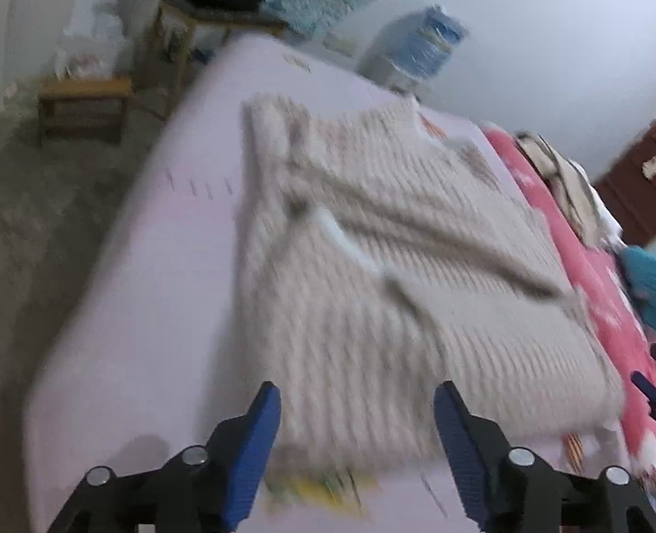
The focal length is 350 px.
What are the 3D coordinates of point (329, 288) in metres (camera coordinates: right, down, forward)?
(0.001, 0.012, 0.197)

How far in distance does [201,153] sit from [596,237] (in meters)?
0.82

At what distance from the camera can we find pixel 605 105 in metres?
1.73

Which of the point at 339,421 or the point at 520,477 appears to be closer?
the point at 520,477

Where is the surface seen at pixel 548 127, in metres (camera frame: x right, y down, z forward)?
(1.506, -1.030, 1.914)

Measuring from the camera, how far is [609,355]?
1.280ft

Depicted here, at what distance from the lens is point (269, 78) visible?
42.6cm

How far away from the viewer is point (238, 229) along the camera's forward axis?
239mm

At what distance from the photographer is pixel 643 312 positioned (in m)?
0.67

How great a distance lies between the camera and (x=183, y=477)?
6.5cm

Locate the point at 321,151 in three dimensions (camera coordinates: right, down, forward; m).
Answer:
(-0.007, -0.098, 0.282)

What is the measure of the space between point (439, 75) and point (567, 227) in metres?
1.42

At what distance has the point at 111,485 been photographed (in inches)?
2.31

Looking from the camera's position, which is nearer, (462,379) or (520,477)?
(520,477)

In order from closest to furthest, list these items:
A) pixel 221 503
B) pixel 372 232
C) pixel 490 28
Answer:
pixel 221 503 → pixel 372 232 → pixel 490 28

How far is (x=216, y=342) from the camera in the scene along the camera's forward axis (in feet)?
0.60

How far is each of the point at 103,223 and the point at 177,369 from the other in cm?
73.3

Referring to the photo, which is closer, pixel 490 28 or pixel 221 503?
pixel 221 503

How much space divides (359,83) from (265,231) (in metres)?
0.50

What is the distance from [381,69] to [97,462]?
188.6 cm

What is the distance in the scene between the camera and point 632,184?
6.537 feet

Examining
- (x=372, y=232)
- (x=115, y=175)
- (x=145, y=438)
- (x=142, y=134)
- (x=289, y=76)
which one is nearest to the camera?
(x=145, y=438)

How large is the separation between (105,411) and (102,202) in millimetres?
801
